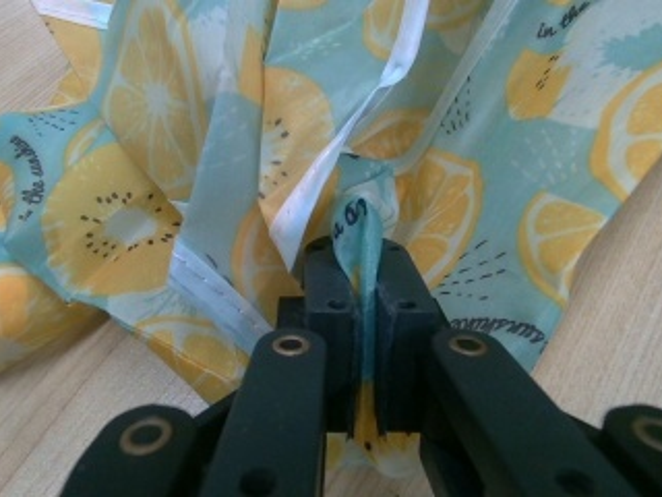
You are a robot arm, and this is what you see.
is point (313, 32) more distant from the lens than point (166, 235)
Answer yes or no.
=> No
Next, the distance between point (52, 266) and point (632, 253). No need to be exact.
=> 18 cm
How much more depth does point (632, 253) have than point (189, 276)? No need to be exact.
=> 5 cm
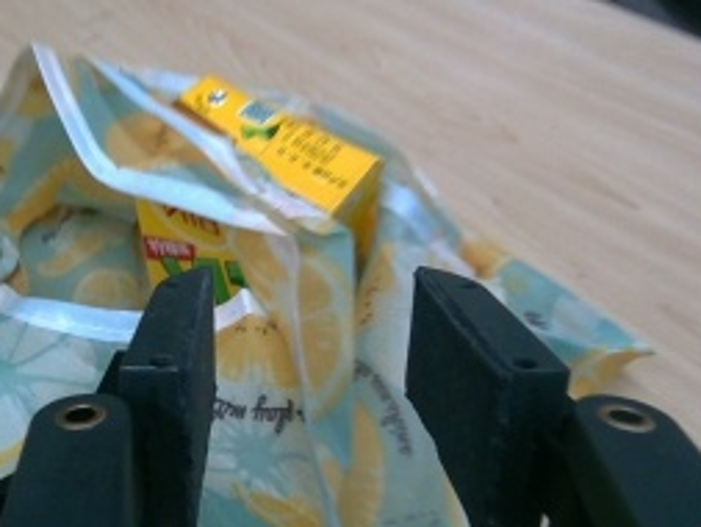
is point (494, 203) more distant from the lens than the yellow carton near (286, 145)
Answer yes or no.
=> Yes
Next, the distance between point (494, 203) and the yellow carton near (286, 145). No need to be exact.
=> 18 cm
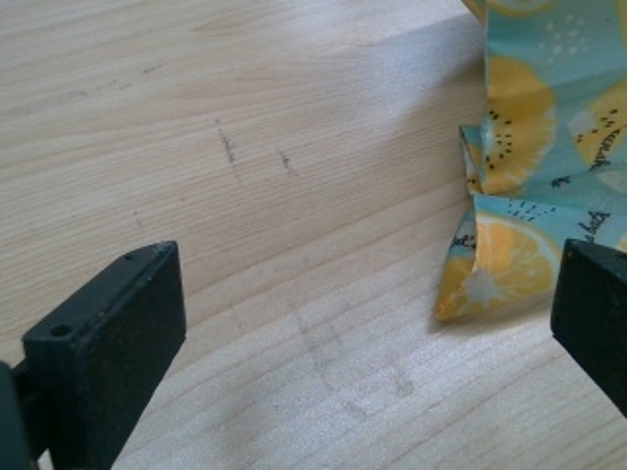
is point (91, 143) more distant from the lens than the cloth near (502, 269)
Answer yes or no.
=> Yes
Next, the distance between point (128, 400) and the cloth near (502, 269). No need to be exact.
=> 11 cm
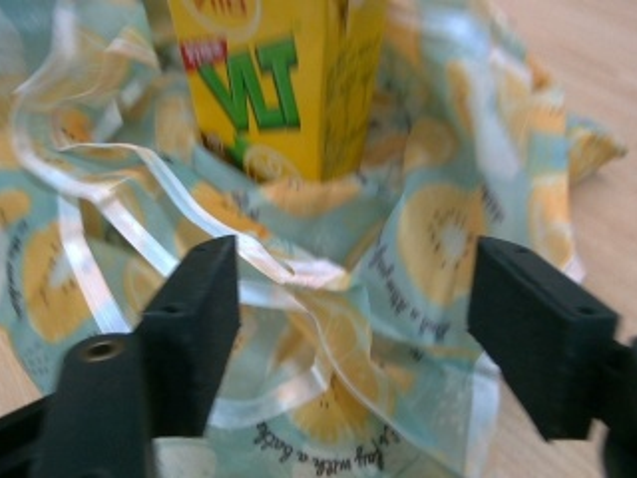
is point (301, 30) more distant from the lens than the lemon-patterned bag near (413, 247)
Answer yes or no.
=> No
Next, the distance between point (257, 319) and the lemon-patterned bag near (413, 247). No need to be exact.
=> 7 cm
